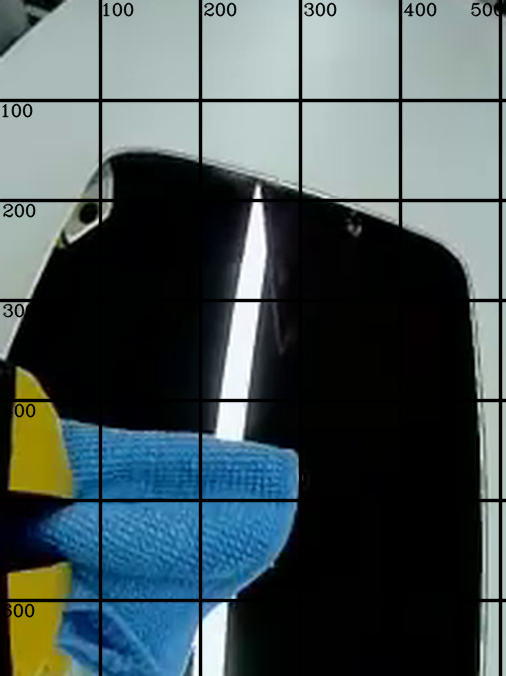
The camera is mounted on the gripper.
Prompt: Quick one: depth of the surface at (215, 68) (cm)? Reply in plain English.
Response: It's 26.7 cm away.

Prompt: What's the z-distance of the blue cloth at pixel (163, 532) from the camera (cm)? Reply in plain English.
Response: The depth is 10.3 cm.

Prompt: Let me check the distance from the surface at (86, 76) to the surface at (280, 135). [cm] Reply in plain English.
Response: roughly 9.9 cm

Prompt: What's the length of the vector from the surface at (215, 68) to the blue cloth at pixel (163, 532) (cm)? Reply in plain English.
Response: Straight line: 24.8 cm.

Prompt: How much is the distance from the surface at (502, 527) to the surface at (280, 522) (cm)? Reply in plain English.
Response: I'd say 9.7 cm.

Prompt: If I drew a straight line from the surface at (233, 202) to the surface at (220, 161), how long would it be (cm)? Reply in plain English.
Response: I'd say 3.1 cm.

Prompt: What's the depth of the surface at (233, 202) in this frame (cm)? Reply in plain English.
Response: Approximately 20.3 cm.

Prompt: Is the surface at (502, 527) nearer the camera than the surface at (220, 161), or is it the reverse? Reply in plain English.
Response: The surface at (502, 527) is closest.

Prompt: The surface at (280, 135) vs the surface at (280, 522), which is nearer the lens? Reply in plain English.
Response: Closer: the surface at (280, 522)

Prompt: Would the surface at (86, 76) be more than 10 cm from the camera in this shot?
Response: yes

